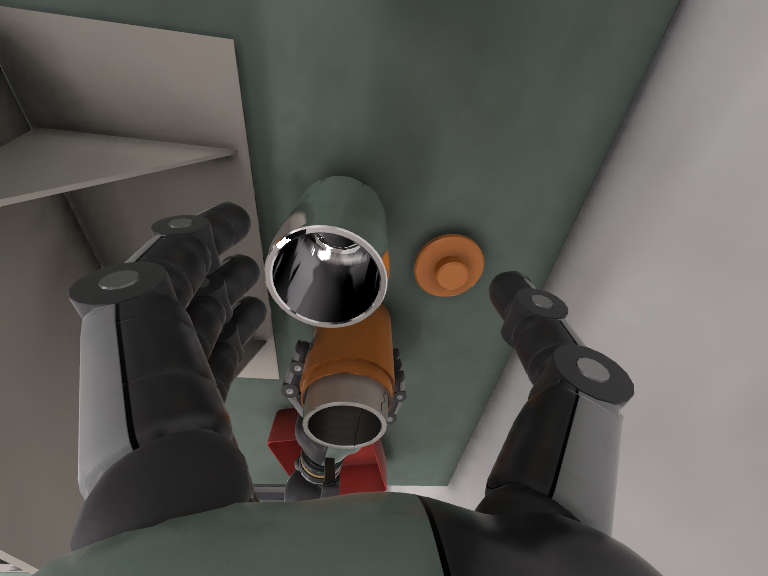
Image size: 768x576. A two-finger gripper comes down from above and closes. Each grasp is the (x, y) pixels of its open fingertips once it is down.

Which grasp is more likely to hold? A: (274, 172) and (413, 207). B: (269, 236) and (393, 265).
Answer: B

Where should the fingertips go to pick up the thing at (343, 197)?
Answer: [[269, 242], [390, 272]]

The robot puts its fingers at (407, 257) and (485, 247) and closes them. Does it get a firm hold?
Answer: Yes

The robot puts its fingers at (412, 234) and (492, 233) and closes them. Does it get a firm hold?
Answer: No

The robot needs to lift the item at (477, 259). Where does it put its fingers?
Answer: [[411, 276], [484, 246]]

